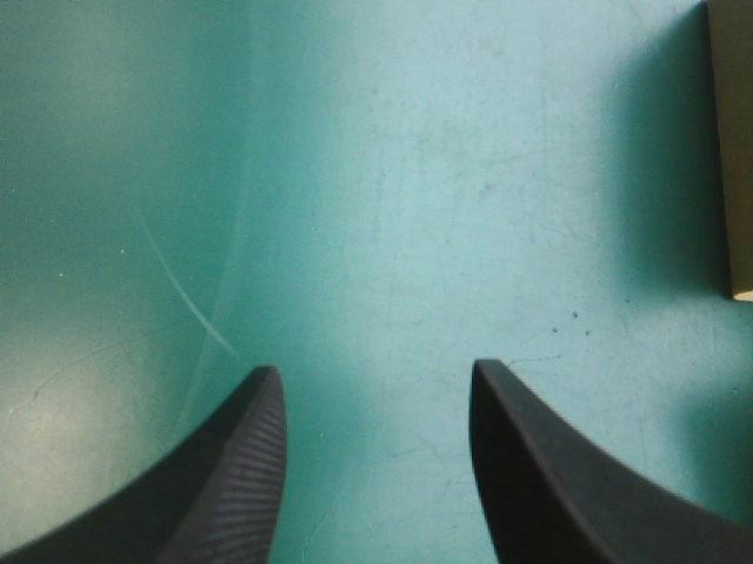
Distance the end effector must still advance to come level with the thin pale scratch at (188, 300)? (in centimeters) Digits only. 15.0
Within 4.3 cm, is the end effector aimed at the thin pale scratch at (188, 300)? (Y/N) N.
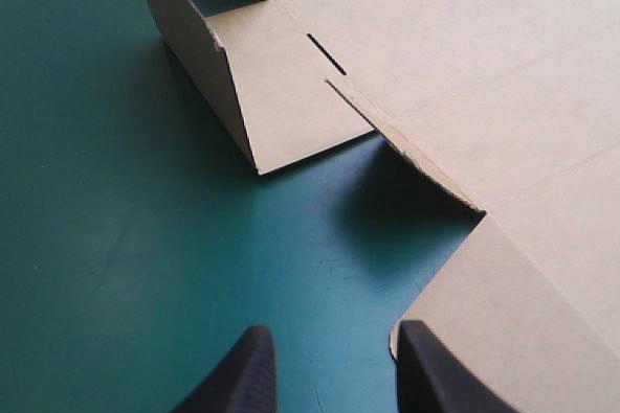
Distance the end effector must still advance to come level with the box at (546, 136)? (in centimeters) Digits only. 25.2
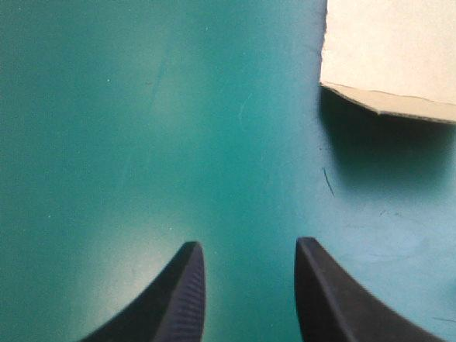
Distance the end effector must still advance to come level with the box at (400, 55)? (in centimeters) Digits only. 16.9
